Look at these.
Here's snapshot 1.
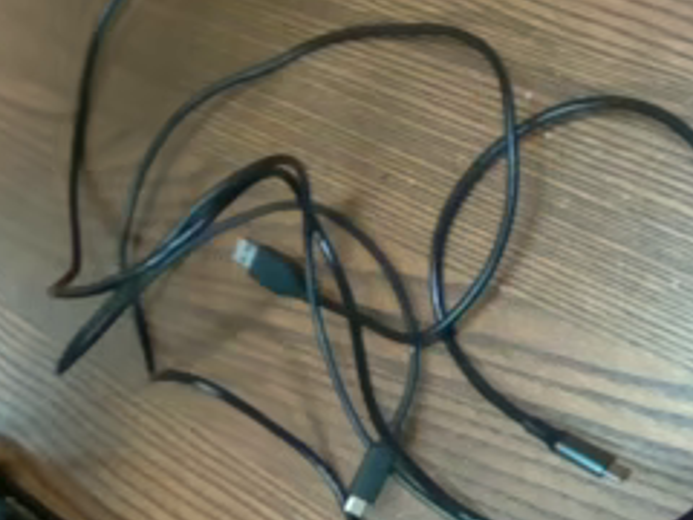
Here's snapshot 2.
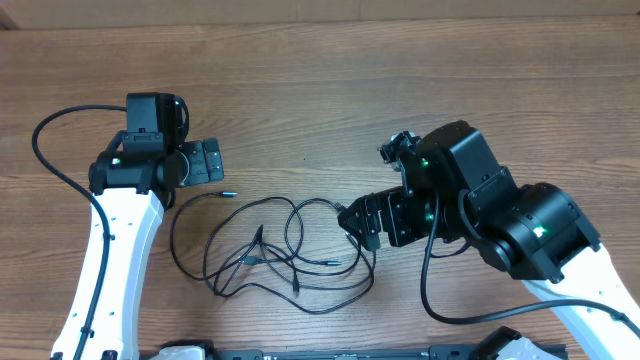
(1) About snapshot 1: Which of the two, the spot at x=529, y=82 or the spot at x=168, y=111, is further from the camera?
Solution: the spot at x=168, y=111
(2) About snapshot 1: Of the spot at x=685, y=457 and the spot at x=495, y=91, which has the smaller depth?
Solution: the spot at x=685, y=457
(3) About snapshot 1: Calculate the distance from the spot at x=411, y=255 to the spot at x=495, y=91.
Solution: 0.078 m
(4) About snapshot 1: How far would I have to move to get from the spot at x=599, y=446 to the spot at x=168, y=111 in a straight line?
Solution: 0.270 m
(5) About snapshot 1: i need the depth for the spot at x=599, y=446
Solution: 0.359 m
